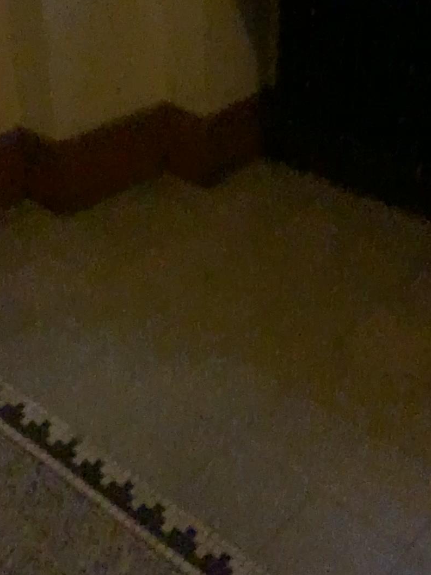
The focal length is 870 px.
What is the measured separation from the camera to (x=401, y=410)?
1903 mm

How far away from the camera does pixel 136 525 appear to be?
1.66 meters

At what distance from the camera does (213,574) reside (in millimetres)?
1582

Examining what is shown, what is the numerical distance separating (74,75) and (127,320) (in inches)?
28.8

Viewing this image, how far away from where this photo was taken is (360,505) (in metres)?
1.71

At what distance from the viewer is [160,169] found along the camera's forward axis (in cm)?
267

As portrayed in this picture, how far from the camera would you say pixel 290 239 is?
2407 mm

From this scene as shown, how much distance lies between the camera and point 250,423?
1871 mm

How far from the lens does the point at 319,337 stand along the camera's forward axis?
2086mm

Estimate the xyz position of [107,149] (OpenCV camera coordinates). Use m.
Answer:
(-0.32, -0.40, 2.53)

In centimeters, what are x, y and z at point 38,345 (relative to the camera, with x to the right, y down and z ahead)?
(-42, 14, 206)

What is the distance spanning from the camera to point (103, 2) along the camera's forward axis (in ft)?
7.54

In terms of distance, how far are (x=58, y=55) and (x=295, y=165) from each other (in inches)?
32.2

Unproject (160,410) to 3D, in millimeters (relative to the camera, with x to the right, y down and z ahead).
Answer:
(-118, 262, 1895)
